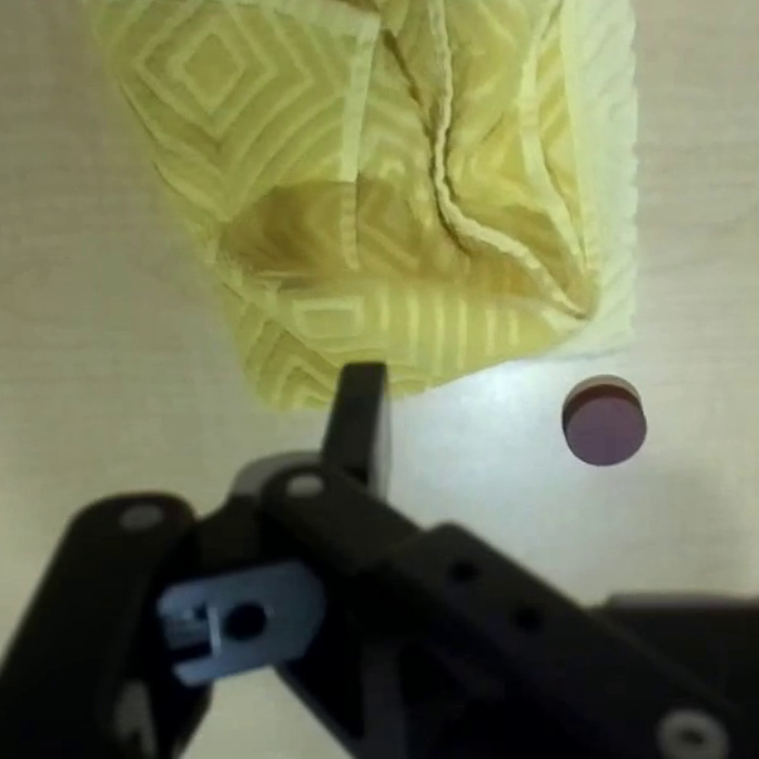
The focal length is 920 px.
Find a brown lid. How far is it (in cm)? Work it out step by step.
Pixel: (606, 424)
Opposite edges: (589, 378), (617, 464)
Apparent size = √((617 - 589)² + (464 - 378)²) = 90 px
True size ≈ 4.6 cm
Distance from the camera = focal length × true size / apparent size = 920 × 4.6 / 90 = 47.0 cm
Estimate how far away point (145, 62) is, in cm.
32.0
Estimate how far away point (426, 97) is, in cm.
34.1
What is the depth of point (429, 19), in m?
0.33
